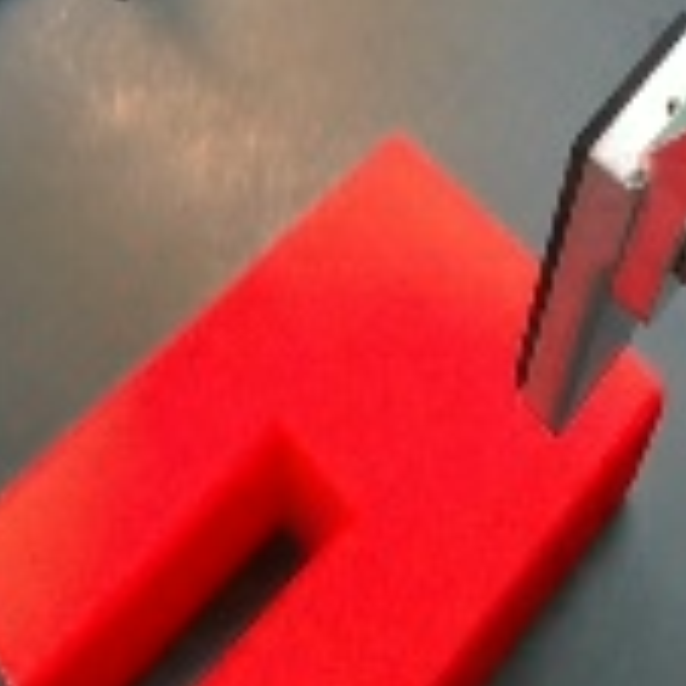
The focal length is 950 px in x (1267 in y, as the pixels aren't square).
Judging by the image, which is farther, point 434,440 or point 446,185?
point 446,185

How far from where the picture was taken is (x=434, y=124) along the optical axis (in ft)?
0.719

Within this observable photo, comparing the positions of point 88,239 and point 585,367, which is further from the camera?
point 88,239

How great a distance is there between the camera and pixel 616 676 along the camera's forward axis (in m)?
0.160

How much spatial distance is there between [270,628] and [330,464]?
2.2 cm

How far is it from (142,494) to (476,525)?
0.052 meters

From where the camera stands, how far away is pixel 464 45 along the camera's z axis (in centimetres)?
23.2

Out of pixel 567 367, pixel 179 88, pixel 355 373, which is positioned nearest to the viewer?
pixel 567 367

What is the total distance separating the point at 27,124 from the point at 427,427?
119 mm

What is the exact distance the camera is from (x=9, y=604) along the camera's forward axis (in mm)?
138

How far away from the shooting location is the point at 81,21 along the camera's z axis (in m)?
0.234

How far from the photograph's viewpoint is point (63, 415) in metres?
0.181

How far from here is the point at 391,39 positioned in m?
0.232

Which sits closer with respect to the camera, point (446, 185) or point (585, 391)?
point (585, 391)

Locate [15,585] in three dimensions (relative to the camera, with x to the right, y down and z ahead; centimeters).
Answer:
(-4.9, 2.7, 14.0)

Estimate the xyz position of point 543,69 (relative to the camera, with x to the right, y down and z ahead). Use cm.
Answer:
(4.8, -4.9, 22.9)

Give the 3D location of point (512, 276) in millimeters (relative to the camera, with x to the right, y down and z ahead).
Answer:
(30, -9, 167)

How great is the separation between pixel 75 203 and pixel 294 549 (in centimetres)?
8.0

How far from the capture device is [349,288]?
166mm

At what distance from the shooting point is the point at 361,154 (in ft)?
0.703

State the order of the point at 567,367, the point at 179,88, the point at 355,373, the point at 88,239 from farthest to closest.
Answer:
the point at 179,88 > the point at 88,239 > the point at 355,373 > the point at 567,367
